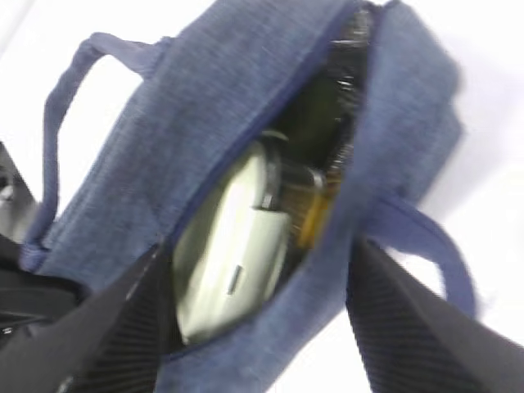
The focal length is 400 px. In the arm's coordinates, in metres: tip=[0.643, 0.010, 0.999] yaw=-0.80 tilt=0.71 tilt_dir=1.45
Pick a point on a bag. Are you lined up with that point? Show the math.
Bag: pixel (221, 79)
Going straight down, the gripper lands at: (386, 239)
Error right in the image ≈ -0.031 m
Error up in the image ≈ 0.072 m
Image right, in the arm's axes = (cos(yaw), sin(yaw)) = (cos(-0.80), sin(-0.80)) = (0.697, -0.717)
Image up, in the arm's axes = (-sin(yaw), cos(yaw)) = (0.717, 0.697)
Move = error right * image right + error up * image up = -0.031 * (0.697, -0.717) + 0.072 * (0.717, 0.697) = (0.030, 0.072) m
Goal = tip + move = (0.643, 0.010) + (0.030, 0.072) = (0.673, 0.082) m
Distance to move = sqrt(0.030^2 + 0.072^2) = 0.078 m
Lined up (within 0.02 m)? 0.078 >= 0.02, so no
